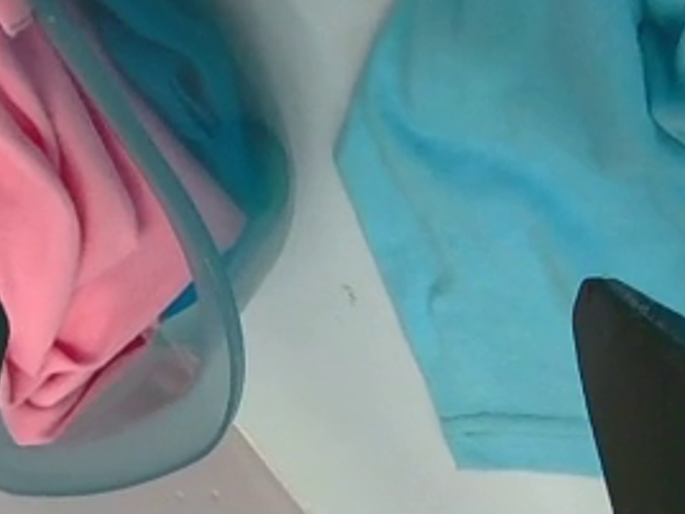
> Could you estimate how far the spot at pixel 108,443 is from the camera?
~12.2 inches.
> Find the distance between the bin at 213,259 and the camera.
~8.9 inches.
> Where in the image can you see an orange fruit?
Not in the image.
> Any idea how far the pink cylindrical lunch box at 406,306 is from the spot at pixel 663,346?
Not in view.
